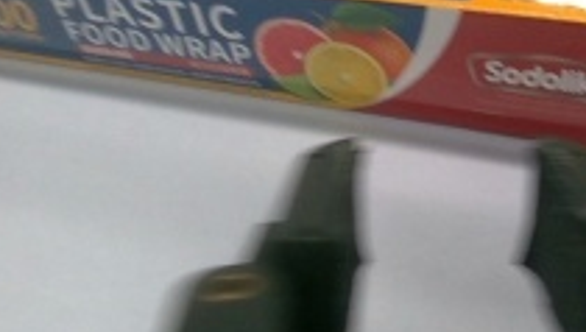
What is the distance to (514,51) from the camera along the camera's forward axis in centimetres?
18.3

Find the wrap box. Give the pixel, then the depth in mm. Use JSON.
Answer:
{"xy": [283, 18], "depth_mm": 218}

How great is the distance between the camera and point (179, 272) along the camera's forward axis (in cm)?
20.1

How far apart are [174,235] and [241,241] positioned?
24 mm

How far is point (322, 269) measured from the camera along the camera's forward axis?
0.077 m

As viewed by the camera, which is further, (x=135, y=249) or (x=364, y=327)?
(x=135, y=249)

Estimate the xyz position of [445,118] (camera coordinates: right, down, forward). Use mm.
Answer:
(56, -17, 215)

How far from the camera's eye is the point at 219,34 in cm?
23.8

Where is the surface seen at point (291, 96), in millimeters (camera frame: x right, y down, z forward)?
(1, -27, 243)

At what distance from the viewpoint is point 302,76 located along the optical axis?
23.4cm

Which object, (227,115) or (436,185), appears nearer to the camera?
(436,185)

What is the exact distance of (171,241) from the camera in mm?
211

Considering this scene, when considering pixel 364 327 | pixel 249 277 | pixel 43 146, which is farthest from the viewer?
pixel 43 146

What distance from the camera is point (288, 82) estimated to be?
0.238 meters

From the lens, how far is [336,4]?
0.668ft

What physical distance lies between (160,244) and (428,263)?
89 mm
